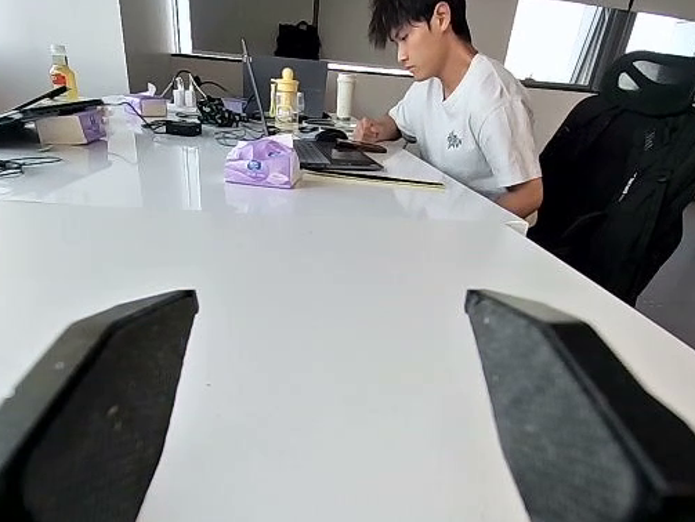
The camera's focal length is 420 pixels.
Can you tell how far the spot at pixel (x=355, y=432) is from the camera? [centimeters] 22.1
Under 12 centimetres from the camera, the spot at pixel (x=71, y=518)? Yes.
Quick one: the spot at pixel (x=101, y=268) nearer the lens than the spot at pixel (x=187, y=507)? No.
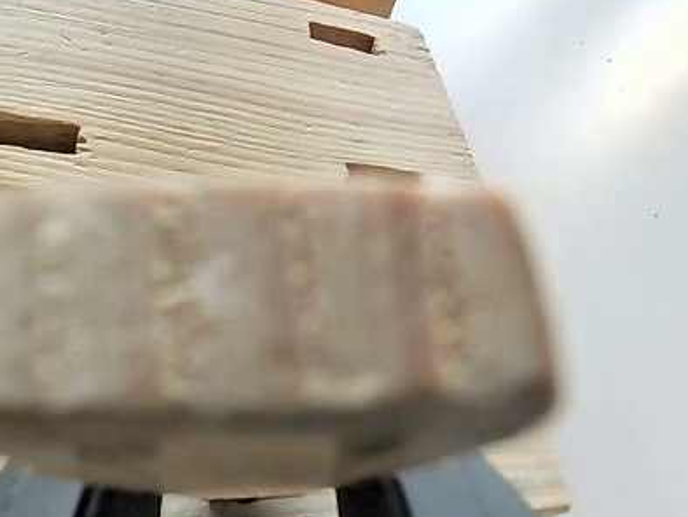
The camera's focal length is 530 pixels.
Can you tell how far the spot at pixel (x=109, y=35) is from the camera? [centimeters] 19.7
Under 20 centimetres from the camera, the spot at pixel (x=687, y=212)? No.
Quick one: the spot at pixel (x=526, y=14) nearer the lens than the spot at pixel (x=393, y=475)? No.
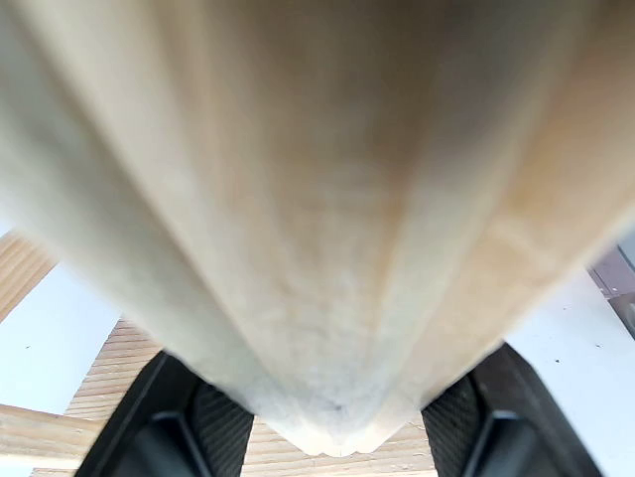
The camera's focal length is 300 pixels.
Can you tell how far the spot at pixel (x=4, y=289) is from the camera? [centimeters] 13.0
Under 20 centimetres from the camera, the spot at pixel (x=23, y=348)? No.
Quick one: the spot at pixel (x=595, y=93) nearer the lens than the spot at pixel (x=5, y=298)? Yes.
